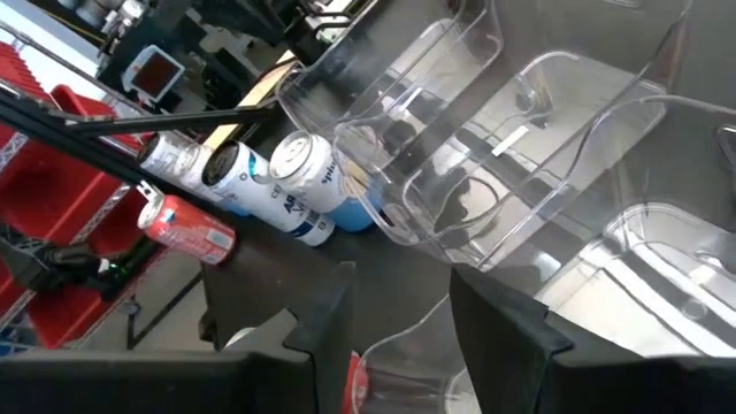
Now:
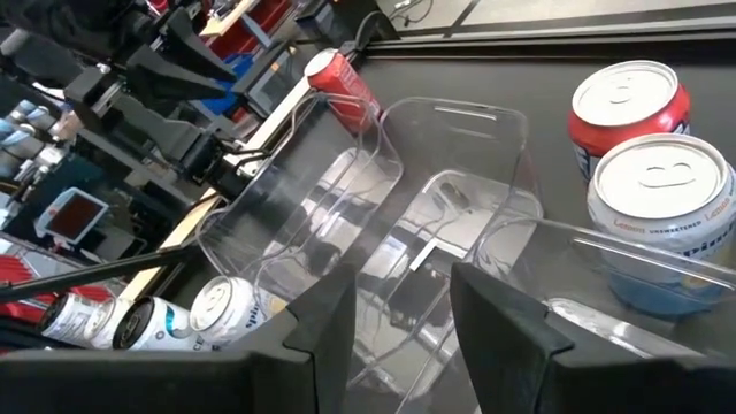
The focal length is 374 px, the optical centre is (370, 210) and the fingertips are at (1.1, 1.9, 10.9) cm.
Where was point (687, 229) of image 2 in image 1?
out of view
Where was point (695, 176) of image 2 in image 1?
out of view
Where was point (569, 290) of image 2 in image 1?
[681, 197]
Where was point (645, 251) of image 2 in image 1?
out of view
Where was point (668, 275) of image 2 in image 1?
out of view
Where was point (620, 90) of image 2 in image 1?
out of view
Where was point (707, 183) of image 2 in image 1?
out of view
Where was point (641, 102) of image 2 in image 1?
out of view
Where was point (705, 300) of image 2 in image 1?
out of view
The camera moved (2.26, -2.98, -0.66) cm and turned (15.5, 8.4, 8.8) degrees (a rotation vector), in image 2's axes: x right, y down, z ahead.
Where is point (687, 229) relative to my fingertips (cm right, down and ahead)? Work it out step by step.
In image 1: out of view, so can't triangulate
Depth by eye ≈ 18.1 cm
Right of the camera ≈ 15.6 cm
Down from the camera ≈ 0.9 cm
From the fingertips = (right, down, depth) − fingertips = (15.6, 0.9, 18.1) − (1.1, 1.9, 10.9) = (14.5, -1.0, 7.2) cm
Between the fingers? no
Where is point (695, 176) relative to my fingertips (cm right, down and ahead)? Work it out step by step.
In image 1: out of view, so can't triangulate
Depth by eye ≈ 18.3 cm
Right of the camera ≈ 16.1 cm
Down from the camera ≈ -1.7 cm
From the fingertips = (right, down, depth) − fingertips = (16.1, -1.7, 18.3) − (1.1, 1.9, 10.9) = (15.0, -3.6, 7.4) cm
Between the fingers? no
